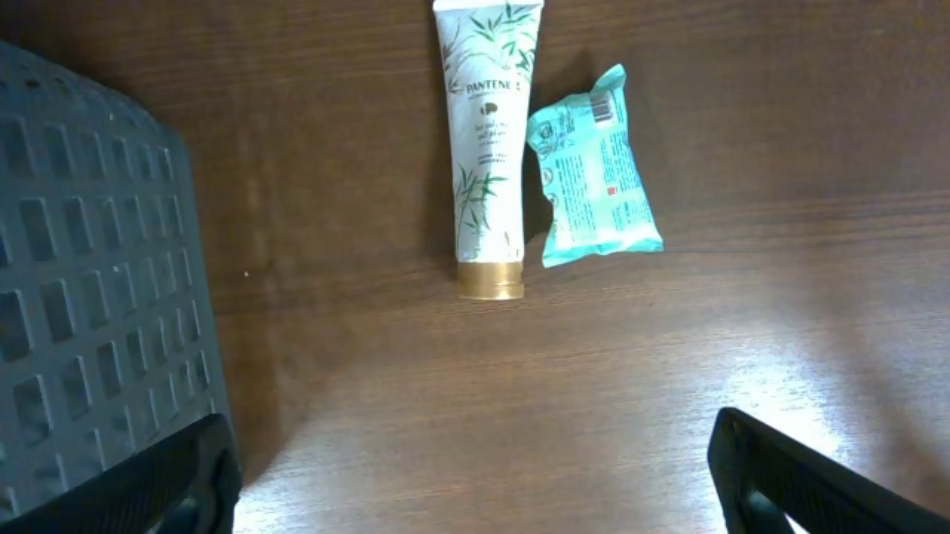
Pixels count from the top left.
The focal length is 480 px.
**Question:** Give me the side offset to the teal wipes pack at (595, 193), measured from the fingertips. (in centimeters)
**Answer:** right by 8.2

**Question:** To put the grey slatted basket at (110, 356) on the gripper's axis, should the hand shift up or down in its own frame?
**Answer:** down

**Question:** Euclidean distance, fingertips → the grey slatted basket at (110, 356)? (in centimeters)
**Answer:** 23.8

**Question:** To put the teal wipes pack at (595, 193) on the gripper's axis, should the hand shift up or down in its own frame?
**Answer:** down

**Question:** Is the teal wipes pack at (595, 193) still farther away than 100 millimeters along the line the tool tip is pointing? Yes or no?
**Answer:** yes

